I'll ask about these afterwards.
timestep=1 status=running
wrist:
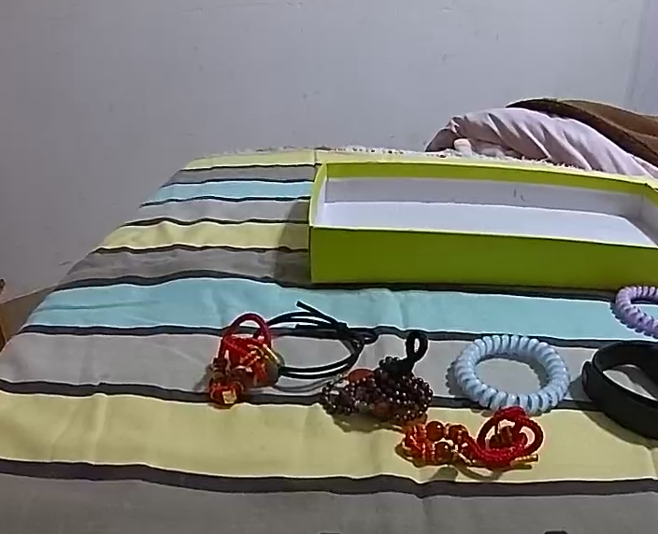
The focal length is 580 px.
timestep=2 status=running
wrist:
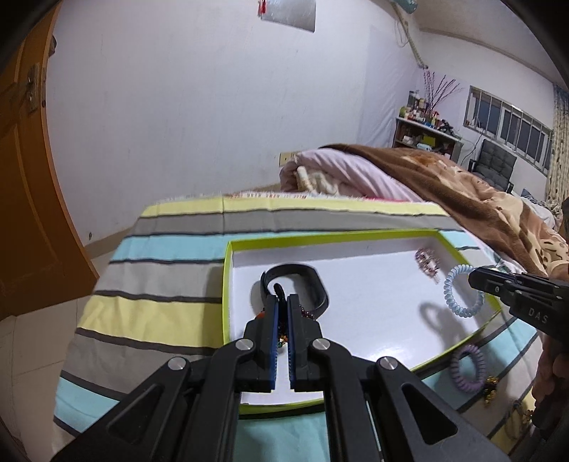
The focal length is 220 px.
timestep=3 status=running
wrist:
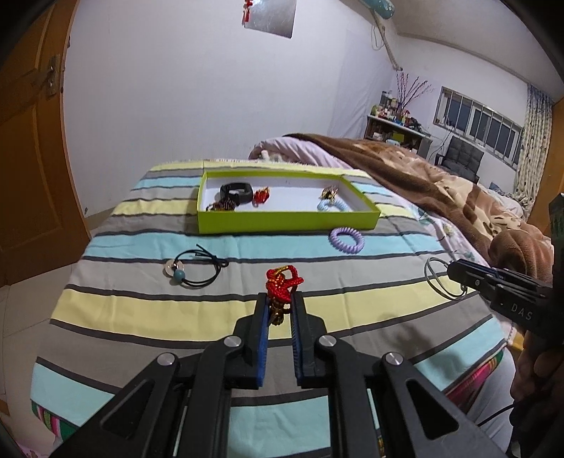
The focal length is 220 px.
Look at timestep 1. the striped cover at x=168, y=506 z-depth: 0.19 m.
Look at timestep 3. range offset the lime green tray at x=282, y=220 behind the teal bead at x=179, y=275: 0.08 m.
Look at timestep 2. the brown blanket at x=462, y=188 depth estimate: 0.63 m.
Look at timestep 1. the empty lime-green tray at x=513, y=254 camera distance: 0.32 m.
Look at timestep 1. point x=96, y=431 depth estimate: 0.22 m.
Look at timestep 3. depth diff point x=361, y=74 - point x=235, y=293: 1.51 m.
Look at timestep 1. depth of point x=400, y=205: 0.45 m.
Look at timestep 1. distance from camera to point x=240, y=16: 1.27 m.
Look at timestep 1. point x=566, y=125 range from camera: 0.79 m.
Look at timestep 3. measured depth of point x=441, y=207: 0.61 m.
